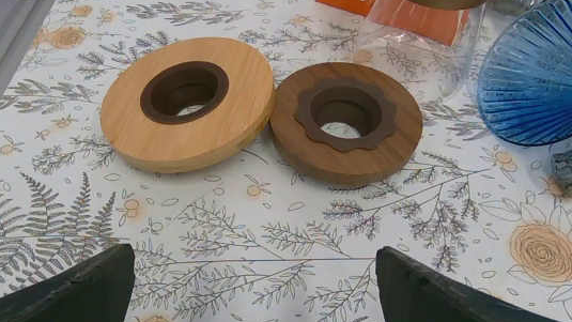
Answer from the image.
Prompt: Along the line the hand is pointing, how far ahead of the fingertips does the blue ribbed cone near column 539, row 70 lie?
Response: Around 16.7 centimetres.

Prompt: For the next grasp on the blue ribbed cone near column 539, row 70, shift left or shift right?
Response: Right.

